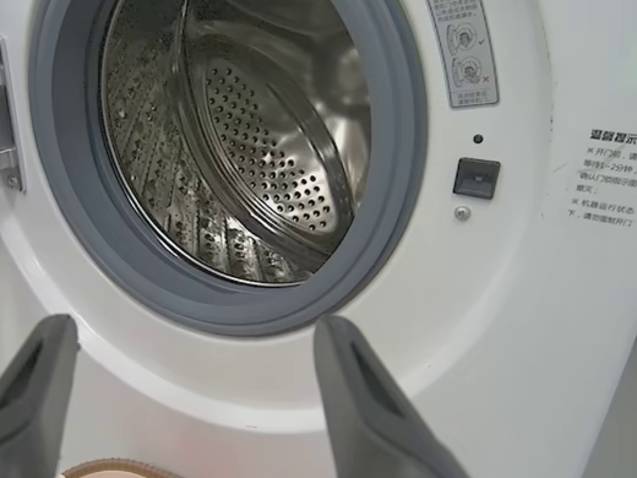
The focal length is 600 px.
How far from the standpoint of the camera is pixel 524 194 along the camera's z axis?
0.365 metres

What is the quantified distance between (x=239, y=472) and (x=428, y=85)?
351mm

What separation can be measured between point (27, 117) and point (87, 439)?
339 mm

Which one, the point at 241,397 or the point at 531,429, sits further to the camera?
the point at 241,397

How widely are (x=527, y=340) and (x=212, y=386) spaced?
0.260m

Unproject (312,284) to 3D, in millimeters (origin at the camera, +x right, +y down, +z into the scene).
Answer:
(-5, 33, 439)

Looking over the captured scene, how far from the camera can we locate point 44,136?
50.1cm

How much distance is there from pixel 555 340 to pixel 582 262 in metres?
0.048

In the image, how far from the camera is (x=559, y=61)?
1.076ft

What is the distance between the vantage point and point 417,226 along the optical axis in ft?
1.318

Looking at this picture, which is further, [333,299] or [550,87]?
[333,299]

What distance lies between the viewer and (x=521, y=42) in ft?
1.130

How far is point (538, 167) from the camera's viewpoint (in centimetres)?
35.6

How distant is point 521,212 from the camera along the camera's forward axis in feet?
1.215

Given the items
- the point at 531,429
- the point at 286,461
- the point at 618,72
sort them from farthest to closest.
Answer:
1. the point at 286,461
2. the point at 531,429
3. the point at 618,72

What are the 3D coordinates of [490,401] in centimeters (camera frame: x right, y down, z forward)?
(10.4, 10.2, 40.1)

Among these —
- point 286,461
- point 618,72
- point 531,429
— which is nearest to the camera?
point 618,72

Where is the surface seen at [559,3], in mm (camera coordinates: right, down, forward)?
(109, -109, 321)

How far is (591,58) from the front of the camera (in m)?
0.323

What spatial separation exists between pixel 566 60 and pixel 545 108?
0.085 feet

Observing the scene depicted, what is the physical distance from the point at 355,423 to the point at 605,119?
0.287 meters

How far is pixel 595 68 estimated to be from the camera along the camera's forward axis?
1.063ft
